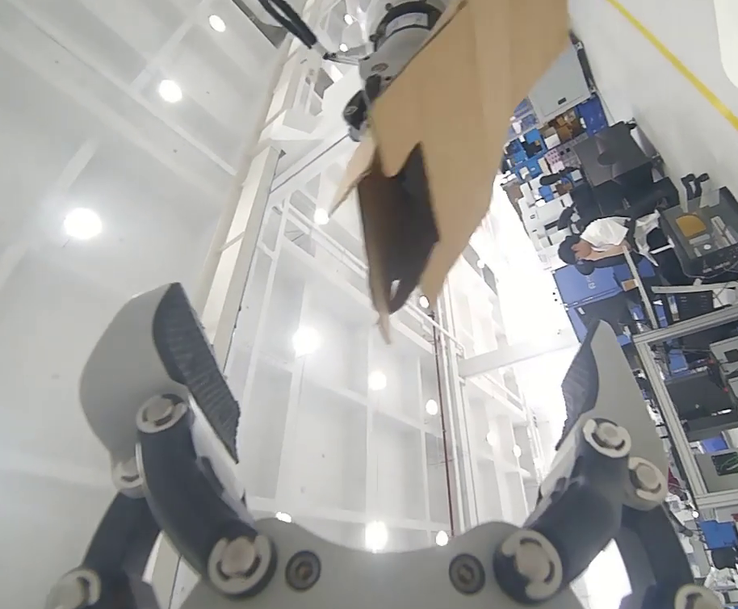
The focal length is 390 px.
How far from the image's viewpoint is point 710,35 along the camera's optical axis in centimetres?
169.5

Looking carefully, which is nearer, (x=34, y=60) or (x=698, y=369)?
(x=698, y=369)

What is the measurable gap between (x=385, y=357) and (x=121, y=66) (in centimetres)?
688.9

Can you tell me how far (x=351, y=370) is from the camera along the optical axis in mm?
7572

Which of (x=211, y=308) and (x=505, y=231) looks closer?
(x=211, y=308)

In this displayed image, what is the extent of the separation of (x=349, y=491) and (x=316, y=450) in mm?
939

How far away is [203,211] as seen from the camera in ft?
22.590

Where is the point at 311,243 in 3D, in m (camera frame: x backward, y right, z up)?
(-8.209, -1.212, 1.287)

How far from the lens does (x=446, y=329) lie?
29.264 feet

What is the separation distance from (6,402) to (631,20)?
7.272m

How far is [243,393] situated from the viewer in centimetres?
599.5

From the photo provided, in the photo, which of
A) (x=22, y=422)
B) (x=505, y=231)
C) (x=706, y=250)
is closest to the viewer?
(x=706, y=250)

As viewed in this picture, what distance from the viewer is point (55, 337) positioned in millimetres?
4949

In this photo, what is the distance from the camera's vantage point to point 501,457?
8144 mm

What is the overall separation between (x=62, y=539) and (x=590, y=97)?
915.8 cm

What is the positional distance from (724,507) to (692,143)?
2.451 meters

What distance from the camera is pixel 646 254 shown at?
111.87 inches

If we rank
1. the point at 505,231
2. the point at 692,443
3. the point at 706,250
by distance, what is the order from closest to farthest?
the point at 706,250, the point at 692,443, the point at 505,231

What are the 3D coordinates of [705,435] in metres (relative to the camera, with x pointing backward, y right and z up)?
(-2.674, 2.512, -0.984)

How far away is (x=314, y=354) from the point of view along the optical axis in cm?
736.5

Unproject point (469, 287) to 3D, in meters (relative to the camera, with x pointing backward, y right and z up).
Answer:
(-8.841, 2.323, 0.400)

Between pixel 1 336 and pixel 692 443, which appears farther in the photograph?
pixel 1 336

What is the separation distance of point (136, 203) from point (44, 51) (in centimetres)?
248.6
